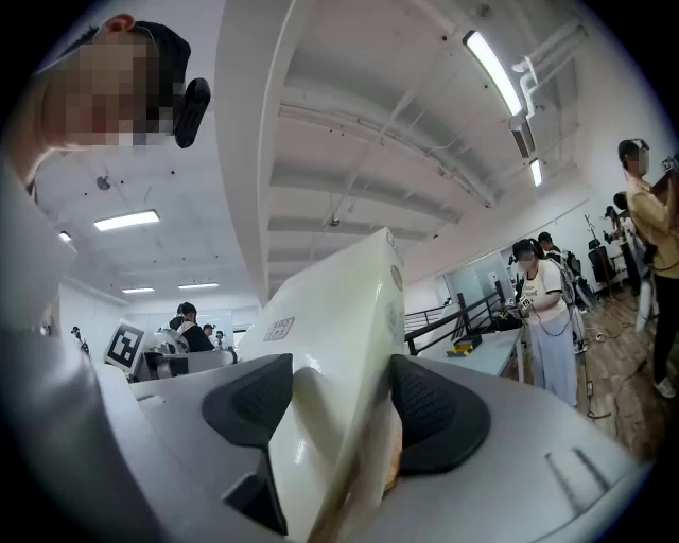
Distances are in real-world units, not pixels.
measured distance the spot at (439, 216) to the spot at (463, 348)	13.6 feet.
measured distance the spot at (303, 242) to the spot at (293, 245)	1.1 feet.
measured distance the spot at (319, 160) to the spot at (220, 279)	16.6 feet.
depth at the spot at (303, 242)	14.6 feet.
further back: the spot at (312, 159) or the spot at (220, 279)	The spot at (220, 279).
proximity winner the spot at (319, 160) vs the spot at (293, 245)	The spot at (319, 160).
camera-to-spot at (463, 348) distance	3.9 feet.
